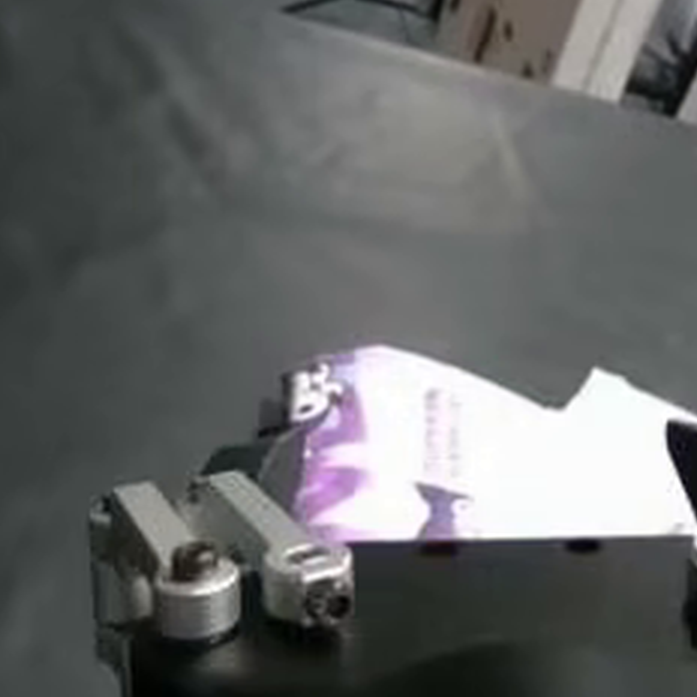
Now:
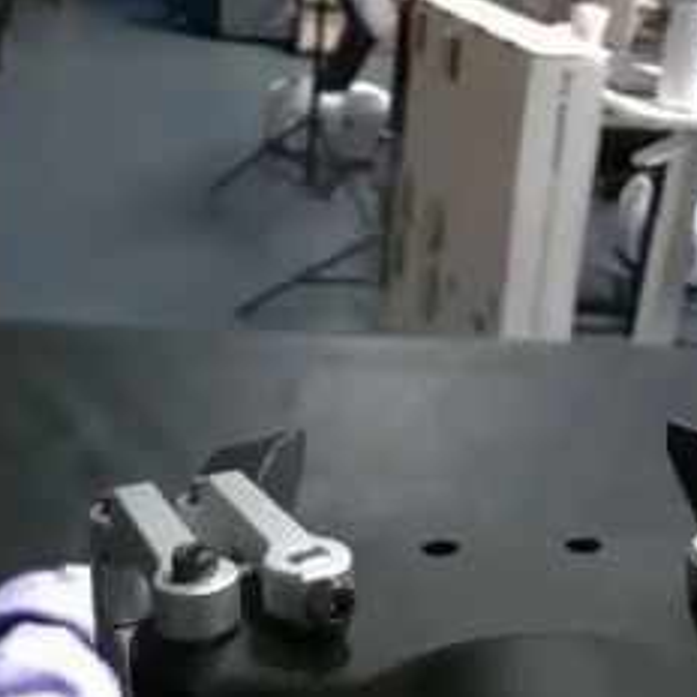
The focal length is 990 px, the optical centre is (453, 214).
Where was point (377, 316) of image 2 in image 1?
[419, 47]
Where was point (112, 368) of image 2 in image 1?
[203, 34]
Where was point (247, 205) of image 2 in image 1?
out of view
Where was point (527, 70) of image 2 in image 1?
out of view
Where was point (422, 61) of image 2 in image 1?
out of view
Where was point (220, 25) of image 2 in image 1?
out of view
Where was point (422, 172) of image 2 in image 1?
out of view
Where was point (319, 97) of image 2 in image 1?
out of view
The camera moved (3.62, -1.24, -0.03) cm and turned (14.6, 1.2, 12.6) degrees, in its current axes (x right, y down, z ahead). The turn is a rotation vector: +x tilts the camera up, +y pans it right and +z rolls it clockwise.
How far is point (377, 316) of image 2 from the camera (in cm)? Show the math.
In image 1: (419, 47)
Lens distortion: small
Without the rotation = (419, 47) rotated by (-14.6, -1.2, -12.6) degrees = (391, 313)
Disparity in x = 391 − 377 = 14 px
Pixels from centre = 391 − 453 = -62 px
Depth = (focal length × move right − pixels from centre × move ahead) ÷ disparity = (990 × 3.62 − (-62) × (-0.03)) ÷ 14 = (3583.8 − 1.86) ÷ 14 = 3581.94 ÷ 14 = 255.9 cm
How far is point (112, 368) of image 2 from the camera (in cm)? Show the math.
In image 1: (203, 34)
Lens distortion: small
Without the rotation = (203, 34) rotated by (-14.6, -1.2, -12.6) degrees = (177, 347)
Disparity in x = 177 − 112 = 65 px
Pixels from centre = 177 − 453 = -276 px
Depth = (focal length × move right − pixels from centre × move ahead) ÷ disparity = (990 × 3.62 − (-276) × (-0.03)) ÷ 65 = (3583.8 − 8.28) ÷ 65 = 3575.52 ÷ 65 = 55.0 cm
